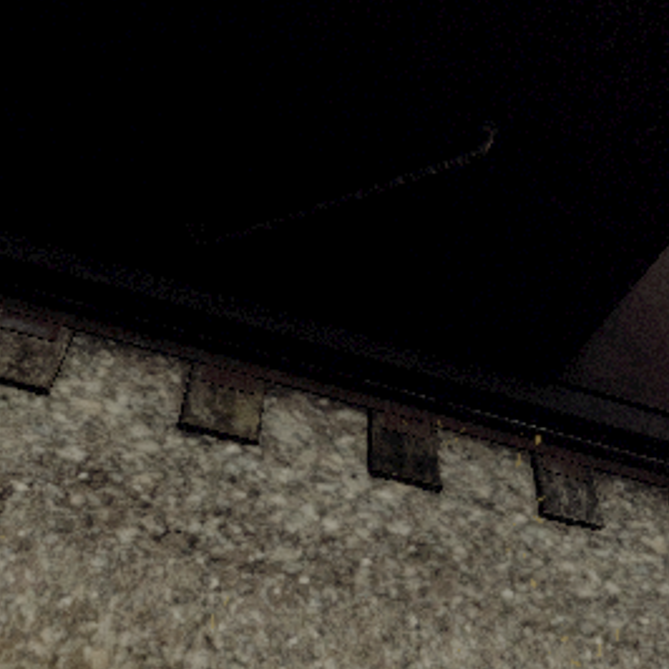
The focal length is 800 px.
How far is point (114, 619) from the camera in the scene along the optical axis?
11.8 feet

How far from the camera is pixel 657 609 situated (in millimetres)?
4584

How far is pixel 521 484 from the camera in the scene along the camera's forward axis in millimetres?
4742

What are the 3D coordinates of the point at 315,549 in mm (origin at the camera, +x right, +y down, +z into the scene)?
(-71, 1008, 4087)

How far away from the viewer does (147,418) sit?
13.5 ft

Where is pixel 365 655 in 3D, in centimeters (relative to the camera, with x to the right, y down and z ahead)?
(17, 144, 391)

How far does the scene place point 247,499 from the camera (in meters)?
4.07

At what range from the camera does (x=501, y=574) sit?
4.36 metres

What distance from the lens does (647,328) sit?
3957 mm

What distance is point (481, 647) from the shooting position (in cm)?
415

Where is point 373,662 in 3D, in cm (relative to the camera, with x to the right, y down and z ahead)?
(20, 146, 390)

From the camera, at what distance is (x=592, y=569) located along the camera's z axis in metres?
4.55
